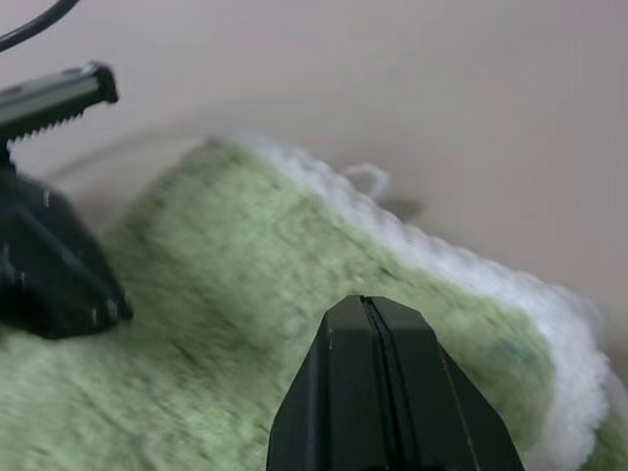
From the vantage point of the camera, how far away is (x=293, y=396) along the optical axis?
0.07m

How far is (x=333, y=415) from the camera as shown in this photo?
61 millimetres

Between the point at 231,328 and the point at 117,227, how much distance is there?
65mm

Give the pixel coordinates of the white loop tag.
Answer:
(367,181)

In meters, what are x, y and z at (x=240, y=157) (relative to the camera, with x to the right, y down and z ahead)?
(-0.024, -0.026, 0.167)

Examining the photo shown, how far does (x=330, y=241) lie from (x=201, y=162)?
0.201 ft

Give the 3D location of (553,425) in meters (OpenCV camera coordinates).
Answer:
(0.044, 0.035, 0.089)

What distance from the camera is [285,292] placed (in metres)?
0.12

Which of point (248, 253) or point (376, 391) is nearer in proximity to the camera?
point (376, 391)

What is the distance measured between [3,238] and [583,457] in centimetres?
12.7

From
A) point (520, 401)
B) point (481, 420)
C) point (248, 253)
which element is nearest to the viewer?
point (481, 420)

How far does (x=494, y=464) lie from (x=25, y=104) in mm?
159

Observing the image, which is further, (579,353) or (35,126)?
(35,126)

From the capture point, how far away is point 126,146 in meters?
0.23

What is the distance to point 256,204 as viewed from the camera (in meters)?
0.15

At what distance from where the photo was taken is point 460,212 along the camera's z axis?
16.2cm

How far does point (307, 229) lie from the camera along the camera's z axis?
0.14m

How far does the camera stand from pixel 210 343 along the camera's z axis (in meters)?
0.12
